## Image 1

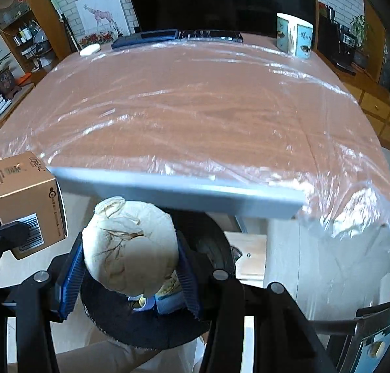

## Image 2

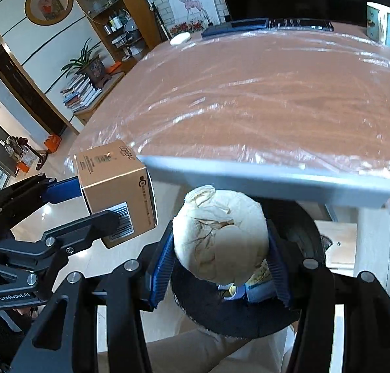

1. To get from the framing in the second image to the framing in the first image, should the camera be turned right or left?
right
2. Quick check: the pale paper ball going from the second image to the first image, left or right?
left
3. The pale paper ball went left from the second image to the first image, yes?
yes
